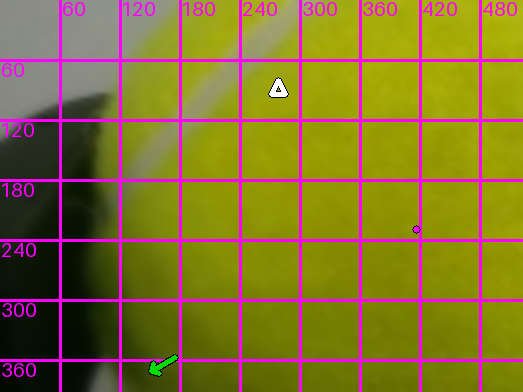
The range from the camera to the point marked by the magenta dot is 6.9 centimetres.
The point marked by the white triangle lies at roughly 7.3 centimetres from the camera.
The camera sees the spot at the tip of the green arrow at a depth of 8.0 centimetres.
